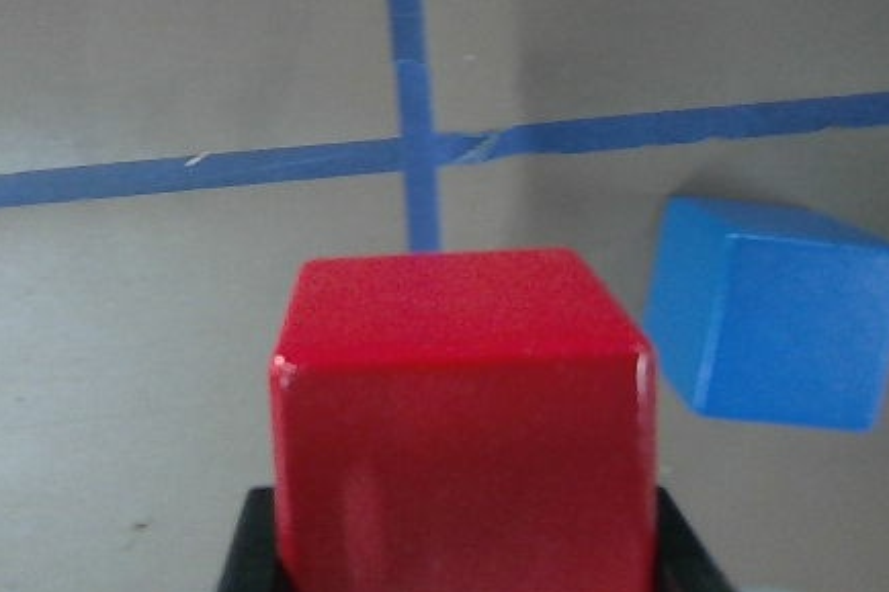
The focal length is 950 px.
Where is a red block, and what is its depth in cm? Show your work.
Pixel: (466, 394)
Endpoints: (276, 475), (653, 460)
Size in the image = sqrt((653 - 276)^2 + (475 - 460)^2) = 377 px
True size: about 4.9 cm
Depth = focal length * true size / size in the image = 950 * 4.9 / 377 = 12.3 cm
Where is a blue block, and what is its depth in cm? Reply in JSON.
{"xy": [775, 312], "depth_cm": 23.7}
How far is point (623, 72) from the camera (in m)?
0.275
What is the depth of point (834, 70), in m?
0.278
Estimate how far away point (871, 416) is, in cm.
24.3
